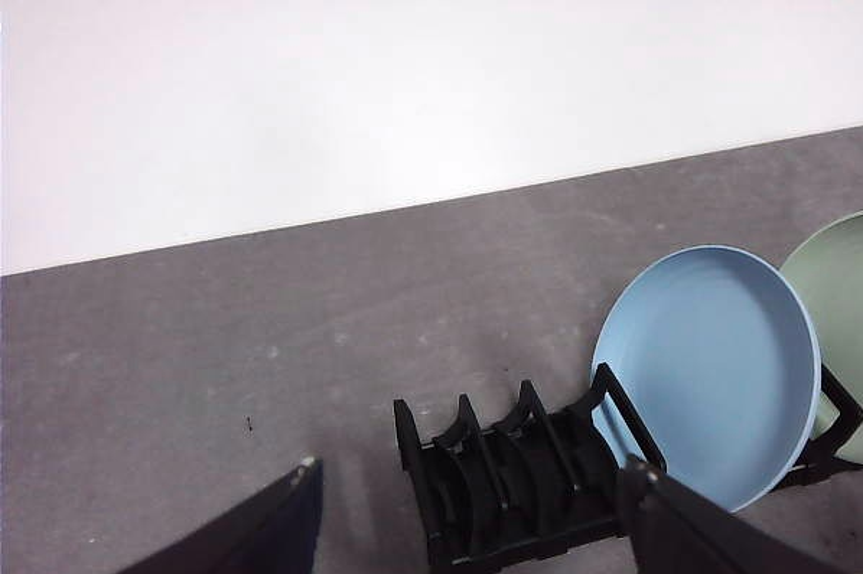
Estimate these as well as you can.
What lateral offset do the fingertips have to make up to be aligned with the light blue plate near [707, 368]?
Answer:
17.6cm right
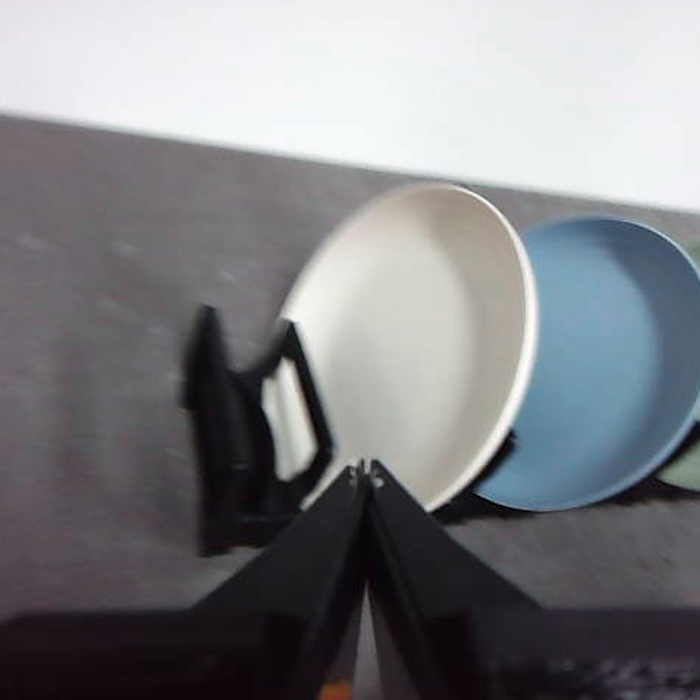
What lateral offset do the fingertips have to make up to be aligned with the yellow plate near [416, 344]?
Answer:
3.1cm right
